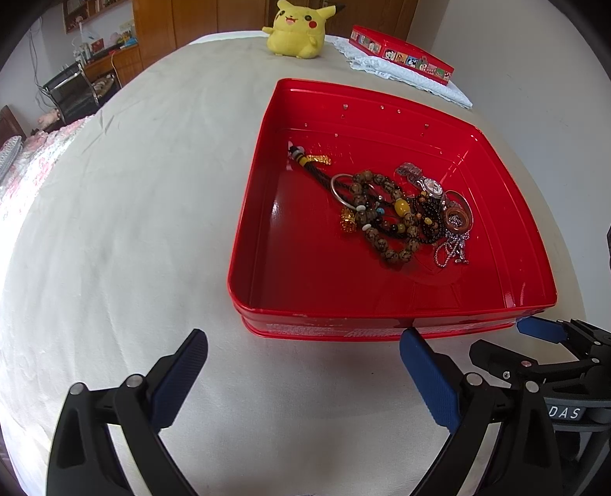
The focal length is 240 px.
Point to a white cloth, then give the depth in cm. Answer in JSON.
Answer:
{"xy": [404, 76], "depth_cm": 41.5}

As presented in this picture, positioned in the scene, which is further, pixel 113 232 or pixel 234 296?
pixel 113 232

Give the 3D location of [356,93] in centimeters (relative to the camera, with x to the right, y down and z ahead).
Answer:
(5.3, -16.3, 20.9)

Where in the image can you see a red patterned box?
(401, 55)

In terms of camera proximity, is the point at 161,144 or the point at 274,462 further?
the point at 161,144

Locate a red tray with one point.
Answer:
(381,314)

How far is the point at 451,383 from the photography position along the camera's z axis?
0.061 meters

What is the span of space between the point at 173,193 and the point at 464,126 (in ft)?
1.091

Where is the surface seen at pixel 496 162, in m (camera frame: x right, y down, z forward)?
(0.215, -0.100, 0.192)

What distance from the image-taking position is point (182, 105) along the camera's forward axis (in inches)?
10.74

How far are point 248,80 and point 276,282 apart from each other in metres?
0.359

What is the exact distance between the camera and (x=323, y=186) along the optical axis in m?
0.214

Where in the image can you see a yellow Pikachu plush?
(298, 30)

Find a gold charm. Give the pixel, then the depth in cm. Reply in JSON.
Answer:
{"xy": [318, 159], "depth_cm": 22.5}

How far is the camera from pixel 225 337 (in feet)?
0.463

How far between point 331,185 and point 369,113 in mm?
109

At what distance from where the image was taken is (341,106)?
224mm

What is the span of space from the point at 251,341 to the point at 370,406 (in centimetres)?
9.1

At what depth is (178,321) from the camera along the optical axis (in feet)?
0.463

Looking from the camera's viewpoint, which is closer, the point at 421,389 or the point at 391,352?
the point at 421,389

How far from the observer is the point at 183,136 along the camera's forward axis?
0.234 meters

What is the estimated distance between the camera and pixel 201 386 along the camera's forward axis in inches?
4.84
